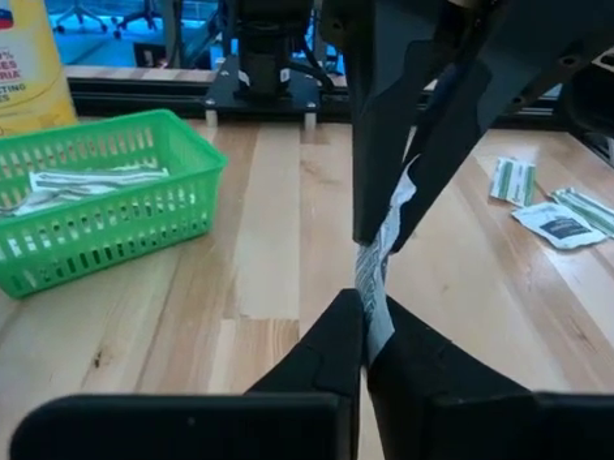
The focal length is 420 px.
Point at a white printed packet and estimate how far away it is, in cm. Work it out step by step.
Location: (514, 177)
Endpoints: (495, 178), (533, 186)
Size in the image = sqrt((533 - 495)^2 + (186 - 178)^2) = 39 px
Physical size ≈ 3.4 cm
Depth = focal length * physical size / size in the image = 420 * 3.4 / 39 = 36.6 cm
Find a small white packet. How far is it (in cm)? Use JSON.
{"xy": [549, 219], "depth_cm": 34.0}
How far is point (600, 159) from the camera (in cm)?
44.3
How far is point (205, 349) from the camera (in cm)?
22.6
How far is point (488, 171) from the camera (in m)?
0.408
